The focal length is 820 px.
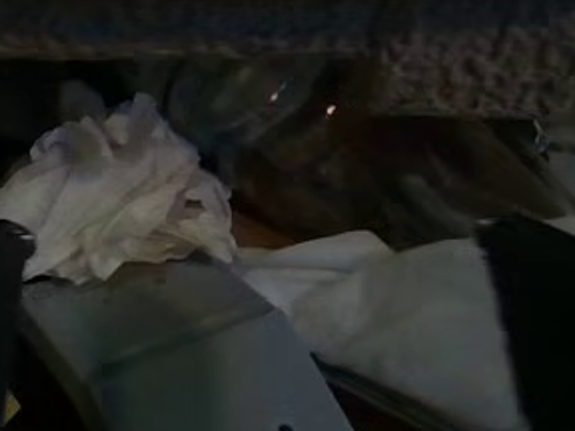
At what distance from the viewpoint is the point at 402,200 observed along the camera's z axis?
26.1cm

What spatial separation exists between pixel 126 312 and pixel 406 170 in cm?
11.2

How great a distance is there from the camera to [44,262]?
0.181m

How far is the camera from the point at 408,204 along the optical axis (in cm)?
26.2

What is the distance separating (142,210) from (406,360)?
0.231 ft

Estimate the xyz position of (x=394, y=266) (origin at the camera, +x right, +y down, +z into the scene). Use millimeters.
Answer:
(25, 12, 205)

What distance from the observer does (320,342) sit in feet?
0.662

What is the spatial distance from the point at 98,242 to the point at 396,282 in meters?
0.071

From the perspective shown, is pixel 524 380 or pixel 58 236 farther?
pixel 58 236

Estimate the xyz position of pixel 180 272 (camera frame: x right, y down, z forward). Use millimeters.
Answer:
(-26, 14, 199)

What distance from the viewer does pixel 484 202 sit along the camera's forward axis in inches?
10.32

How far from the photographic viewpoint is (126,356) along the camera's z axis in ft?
0.585

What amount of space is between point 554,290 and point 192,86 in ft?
0.452

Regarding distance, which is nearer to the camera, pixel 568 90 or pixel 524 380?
pixel 524 380

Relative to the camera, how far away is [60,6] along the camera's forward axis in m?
0.155

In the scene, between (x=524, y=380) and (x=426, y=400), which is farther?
(x=426, y=400)

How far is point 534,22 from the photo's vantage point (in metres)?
0.170

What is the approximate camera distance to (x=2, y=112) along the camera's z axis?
0.213 m

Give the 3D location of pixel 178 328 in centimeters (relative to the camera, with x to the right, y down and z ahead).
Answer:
(-2.5, 2.5, 18.6)

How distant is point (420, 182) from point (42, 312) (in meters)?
0.130

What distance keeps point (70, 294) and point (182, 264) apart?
2.9 cm
